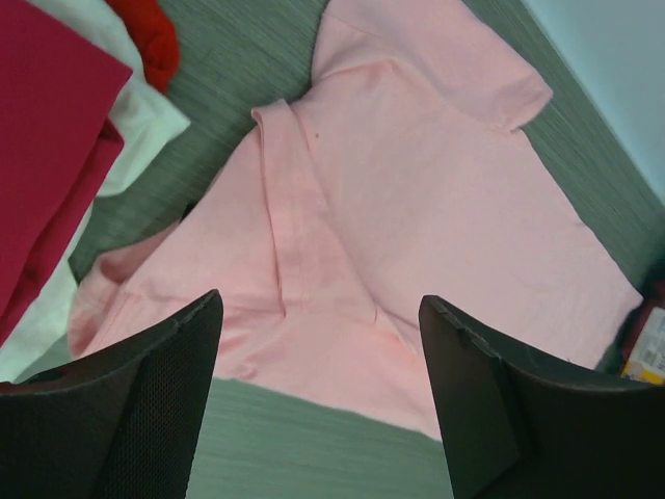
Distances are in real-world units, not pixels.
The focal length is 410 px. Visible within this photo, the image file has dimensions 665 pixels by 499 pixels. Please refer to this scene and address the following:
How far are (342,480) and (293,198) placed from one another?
0.286m

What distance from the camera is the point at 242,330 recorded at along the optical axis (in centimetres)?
31.5

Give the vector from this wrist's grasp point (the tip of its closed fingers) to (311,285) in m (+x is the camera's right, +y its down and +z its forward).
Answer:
(-0.015, 0.009, 0.183)

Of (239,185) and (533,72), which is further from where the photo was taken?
(533,72)

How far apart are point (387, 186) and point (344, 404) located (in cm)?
20.3

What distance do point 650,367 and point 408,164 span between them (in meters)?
0.474

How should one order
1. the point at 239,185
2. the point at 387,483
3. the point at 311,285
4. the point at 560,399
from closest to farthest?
the point at 560,399 < the point at 239,185 < the point at 311,285 < the point at 387,483

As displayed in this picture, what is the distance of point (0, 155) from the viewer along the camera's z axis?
0.567 ft

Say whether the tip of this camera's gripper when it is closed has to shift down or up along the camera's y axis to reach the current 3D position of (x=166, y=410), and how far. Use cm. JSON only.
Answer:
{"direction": "down", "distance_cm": 1.9}

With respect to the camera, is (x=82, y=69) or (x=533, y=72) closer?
(x=82, y=69)

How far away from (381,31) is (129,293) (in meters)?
0.256

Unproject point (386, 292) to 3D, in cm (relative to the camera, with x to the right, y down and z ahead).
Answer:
(4.7, 3.7, 36.8)

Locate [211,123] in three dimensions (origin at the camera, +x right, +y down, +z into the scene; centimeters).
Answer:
(-8.1, -8.6, 27.0)

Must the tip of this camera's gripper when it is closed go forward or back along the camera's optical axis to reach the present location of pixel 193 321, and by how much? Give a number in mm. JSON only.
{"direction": "back", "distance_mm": 33}

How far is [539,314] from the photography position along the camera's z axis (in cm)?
48.2

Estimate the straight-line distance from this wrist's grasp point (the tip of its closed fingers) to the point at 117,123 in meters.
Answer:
0.144

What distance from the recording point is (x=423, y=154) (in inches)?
13.80

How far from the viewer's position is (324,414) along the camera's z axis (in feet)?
1.218

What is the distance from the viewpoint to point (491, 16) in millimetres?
354

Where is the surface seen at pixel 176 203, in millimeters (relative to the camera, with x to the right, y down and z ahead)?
(-105, -32, 272)

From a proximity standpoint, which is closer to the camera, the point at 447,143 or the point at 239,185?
the point at 239,185

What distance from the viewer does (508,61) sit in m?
0.359

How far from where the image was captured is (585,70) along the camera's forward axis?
16.39 inches

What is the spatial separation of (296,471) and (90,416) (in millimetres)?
353

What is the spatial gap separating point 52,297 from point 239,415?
0.548ft

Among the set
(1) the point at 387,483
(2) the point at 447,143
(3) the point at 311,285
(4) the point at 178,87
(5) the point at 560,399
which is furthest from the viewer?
(1) the point at 387,483

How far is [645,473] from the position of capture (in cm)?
5.1
